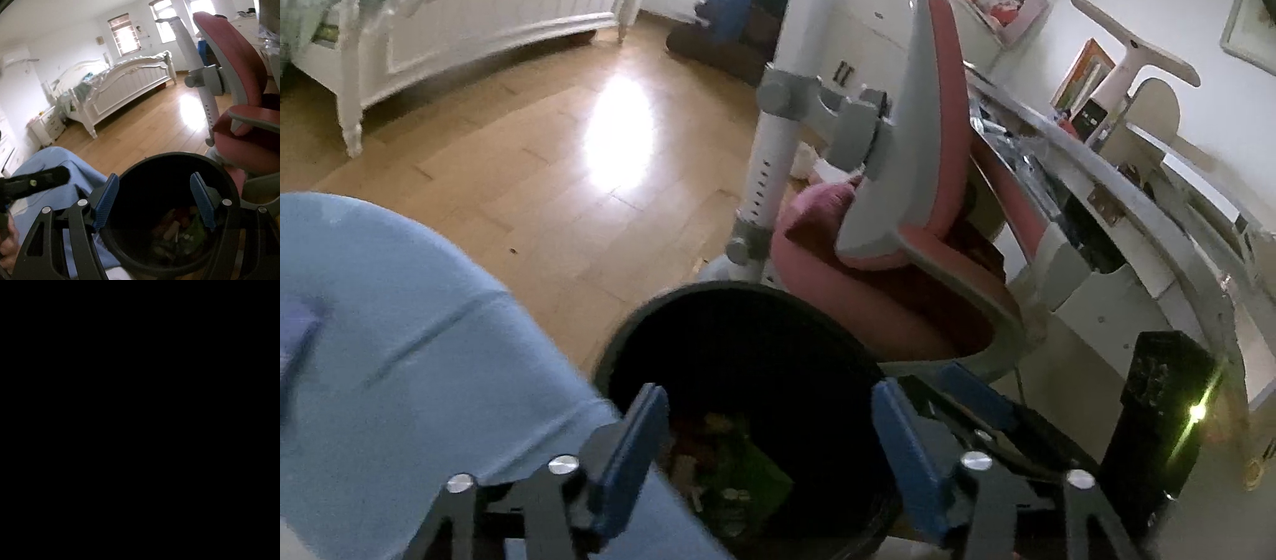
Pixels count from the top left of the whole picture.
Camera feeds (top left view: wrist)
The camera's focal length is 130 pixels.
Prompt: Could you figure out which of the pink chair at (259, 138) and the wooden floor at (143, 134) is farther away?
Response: Checking the pink chair at (259, 138) against the wooden floor at (143, 134), the farther from the camera turns out to be the wooden floor.

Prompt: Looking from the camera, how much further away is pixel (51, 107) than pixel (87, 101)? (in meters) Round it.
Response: Along the optical axis, pixel (51, 107) is offset behind pixel (87, 101) by 1.3 metres.

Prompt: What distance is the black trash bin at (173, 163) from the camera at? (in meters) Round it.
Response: The camera depth at the black trash bin at (173, 163) is 0.3 metres.

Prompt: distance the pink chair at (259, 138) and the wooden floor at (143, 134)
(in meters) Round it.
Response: The 3D distance between the pink chair at (259, 138) and the wooden floor at (143, 134) comes to 1.1 metres.

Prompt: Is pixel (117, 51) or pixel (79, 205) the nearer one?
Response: In this photo, of pixel (117, 51) and pixel (79, 205), the one closer to the camera is pixel (79, 205).

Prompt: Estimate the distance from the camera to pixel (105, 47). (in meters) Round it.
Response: Looking through the camera, pixel (105, 47) is about 3.3 metres away.

